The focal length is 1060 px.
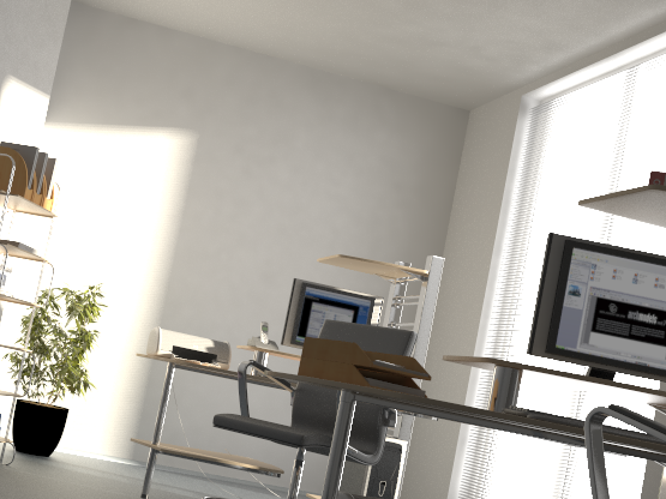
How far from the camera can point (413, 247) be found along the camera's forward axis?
25.7 ft

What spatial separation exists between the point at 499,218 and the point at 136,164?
247 centimetres

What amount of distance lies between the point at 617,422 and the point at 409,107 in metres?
3.21

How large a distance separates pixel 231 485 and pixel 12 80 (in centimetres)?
301

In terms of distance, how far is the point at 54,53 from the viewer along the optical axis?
6271 mm

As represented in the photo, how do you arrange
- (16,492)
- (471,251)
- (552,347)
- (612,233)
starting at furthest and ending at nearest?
1. (471,251)
2. (612,233)
3. (16,492)
4. (552,347)

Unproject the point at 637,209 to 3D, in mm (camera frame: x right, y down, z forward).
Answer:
(950, -123, 3447)

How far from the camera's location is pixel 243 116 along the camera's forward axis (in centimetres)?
750

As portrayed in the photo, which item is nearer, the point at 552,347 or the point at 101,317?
the point at 552,347

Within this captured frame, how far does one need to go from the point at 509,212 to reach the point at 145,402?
2.75 meters

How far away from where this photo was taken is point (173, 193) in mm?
7302

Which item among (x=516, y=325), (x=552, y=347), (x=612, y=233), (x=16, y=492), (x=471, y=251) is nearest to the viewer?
(x=552, y=347)

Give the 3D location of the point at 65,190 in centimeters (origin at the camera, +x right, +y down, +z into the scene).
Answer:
(-180, -40, 707)

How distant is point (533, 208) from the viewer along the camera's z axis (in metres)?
6.95

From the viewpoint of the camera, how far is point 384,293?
7.73 meters

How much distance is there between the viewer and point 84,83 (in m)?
7.16

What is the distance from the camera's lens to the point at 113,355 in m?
7.08

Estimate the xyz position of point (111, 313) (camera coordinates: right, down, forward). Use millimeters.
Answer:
(-1502, 433, 7100)

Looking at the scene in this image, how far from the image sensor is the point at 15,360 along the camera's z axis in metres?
6.33

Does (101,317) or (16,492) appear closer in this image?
(16,492)

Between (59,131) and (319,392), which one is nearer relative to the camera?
(319,392)

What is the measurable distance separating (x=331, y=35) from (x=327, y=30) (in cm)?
8

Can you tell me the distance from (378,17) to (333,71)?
1.23 meters
